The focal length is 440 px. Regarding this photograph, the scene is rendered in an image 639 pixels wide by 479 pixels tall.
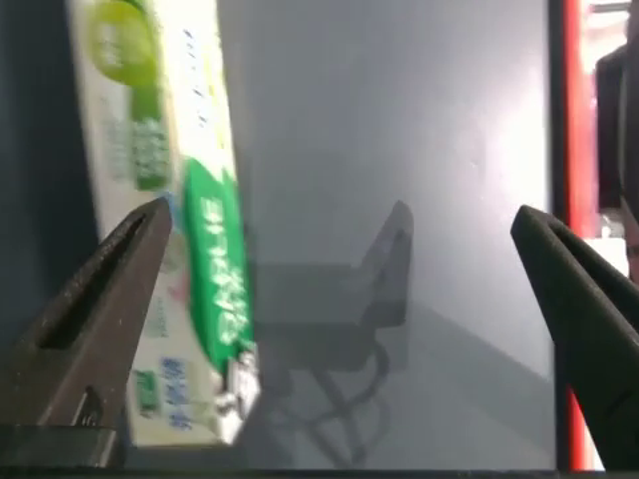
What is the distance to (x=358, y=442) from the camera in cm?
20.3

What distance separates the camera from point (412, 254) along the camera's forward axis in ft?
0.655

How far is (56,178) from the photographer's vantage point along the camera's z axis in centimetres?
21.3

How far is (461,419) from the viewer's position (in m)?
0.200

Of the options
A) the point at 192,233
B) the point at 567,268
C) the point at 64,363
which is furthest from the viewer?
the point at 192,233

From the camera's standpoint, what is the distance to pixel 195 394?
16.2 centimetres

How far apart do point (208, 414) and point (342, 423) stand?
0.070 metres

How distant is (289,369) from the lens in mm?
203

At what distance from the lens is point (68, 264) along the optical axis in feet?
0.705

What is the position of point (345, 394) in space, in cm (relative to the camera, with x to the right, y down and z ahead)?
(1.2, 7.2, 20.2)

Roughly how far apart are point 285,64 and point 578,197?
144mm

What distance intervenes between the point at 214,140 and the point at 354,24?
0.082m

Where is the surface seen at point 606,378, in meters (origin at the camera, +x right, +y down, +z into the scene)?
(0.057, 0.028, 0.088)

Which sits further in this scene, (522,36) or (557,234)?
(522,36)

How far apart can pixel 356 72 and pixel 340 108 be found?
0.017 m

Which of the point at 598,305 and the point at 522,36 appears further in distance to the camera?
the point at 522,36

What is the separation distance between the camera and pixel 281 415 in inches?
8.08

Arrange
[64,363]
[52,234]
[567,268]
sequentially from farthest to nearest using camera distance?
[52,234], [567,268], [64,363]

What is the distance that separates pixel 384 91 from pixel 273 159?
0.058m

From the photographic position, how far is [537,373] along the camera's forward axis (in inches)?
7.92

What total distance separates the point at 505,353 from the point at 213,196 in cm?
14.8

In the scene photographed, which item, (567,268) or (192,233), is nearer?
(567,268)

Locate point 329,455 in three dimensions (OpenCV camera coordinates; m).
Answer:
(0.005, 0.103, 0.204)
